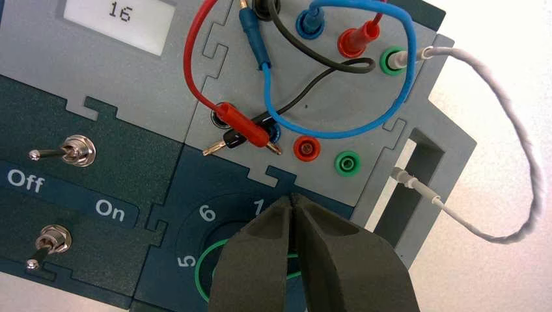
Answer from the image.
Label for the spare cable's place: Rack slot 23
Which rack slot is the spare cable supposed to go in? The spare cable should go in rack slot 23.
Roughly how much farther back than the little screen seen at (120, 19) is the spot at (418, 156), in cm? 3.5 centimeters
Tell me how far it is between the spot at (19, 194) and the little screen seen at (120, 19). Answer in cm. 11.0 centimeters
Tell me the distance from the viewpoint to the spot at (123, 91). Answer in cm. 14.0 centimeters
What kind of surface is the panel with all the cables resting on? It is resting on a plain, pale surface.
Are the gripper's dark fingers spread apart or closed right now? The gripper looks closed, with its fingertips together.
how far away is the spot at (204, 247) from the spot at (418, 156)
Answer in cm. 13.9 centimeters
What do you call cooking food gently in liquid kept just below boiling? Simmering
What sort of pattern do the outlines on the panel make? Jigsaw puzzle-like outlines
